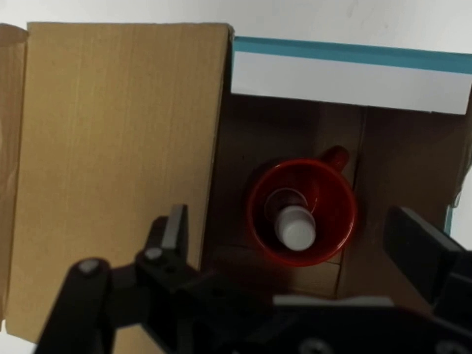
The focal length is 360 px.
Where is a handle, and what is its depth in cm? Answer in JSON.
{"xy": [336, 156], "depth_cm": 35.3}
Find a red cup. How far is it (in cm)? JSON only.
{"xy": [311, 176], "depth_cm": 33.9}
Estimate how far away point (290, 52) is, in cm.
20.8
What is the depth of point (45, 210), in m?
0.264
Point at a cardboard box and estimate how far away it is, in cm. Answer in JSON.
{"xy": [126, 136], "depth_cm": 23.9}
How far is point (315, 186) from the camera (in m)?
0.343
